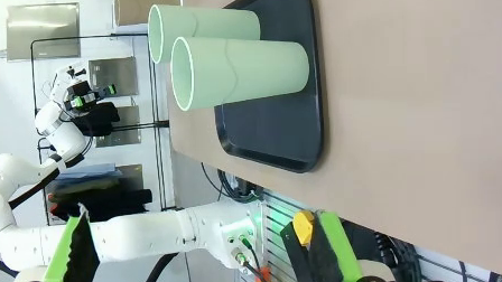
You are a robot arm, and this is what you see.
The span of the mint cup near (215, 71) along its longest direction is 0.172 metres.
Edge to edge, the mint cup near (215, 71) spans 0.071 metres.
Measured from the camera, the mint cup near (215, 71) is 0.445 metres away.
